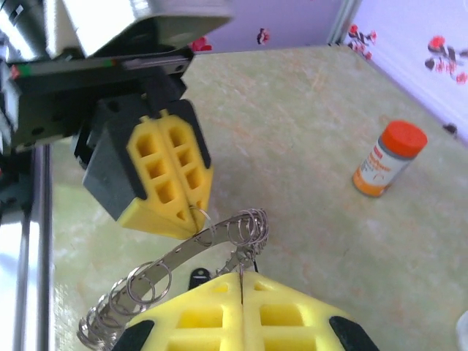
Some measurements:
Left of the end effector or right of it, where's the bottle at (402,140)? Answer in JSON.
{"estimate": "right"}
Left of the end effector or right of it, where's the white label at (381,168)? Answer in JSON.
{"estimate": "right"}
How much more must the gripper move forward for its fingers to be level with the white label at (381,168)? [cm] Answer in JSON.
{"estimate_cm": 28.5}
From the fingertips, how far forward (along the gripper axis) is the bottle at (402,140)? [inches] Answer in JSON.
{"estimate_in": 10.6}
